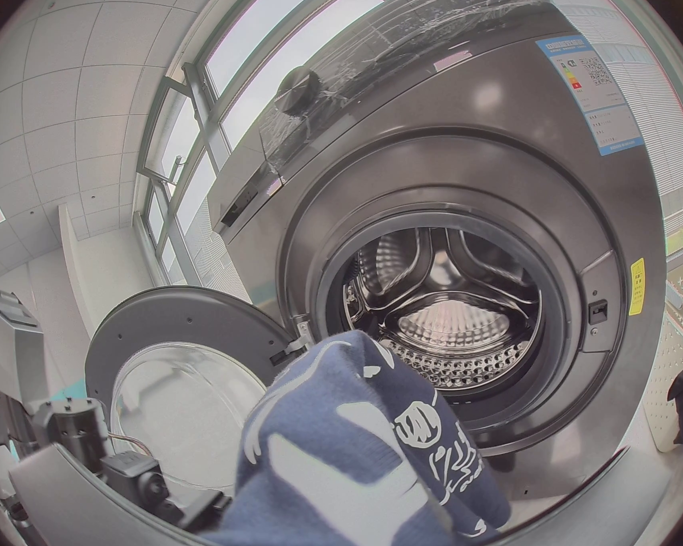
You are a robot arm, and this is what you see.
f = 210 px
> Is the surface at 212,271 farther from the camera than the surface at 282,289?
yes
> Can you estimate how far the surface at 184,216 is from the surface at 292,204?
Close to 257.6cm.
> Which is closer to where the photo was taken from, the surface at 256,295 or the surface at 292,204?
It's the surface at 292,204.
> does the surface at 171,379 exceed 10cm in distance from the camera
yes
> Can you tell how far the surface at 184,216 is from the camera?
The surface at 184,216 sits about 203.4cm away.
> Is the gap between the camera and the surface at 355,205 smaller than 10cm?
no
